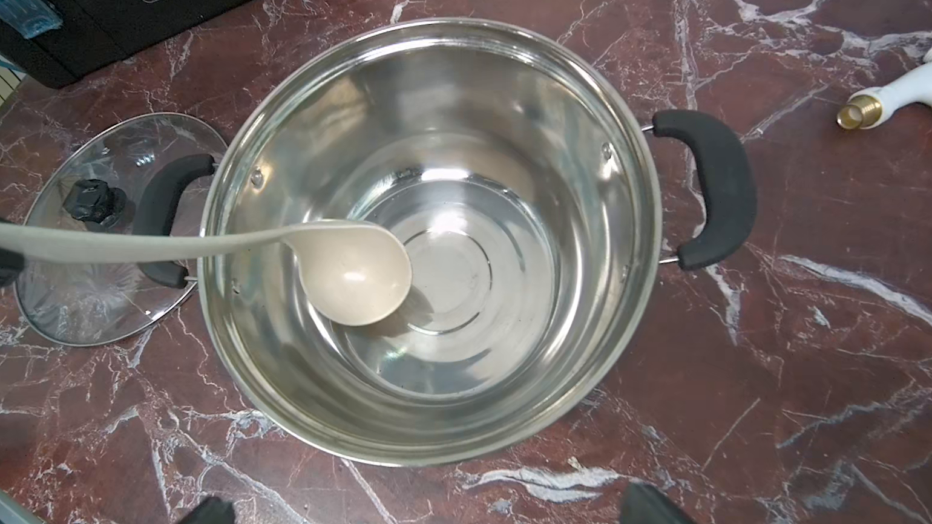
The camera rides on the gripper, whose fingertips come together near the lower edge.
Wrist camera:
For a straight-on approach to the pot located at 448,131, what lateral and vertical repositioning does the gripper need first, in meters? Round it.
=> 0.02 metres to the right, 0.04 metres up
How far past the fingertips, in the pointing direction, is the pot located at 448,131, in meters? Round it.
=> 0.27 metres
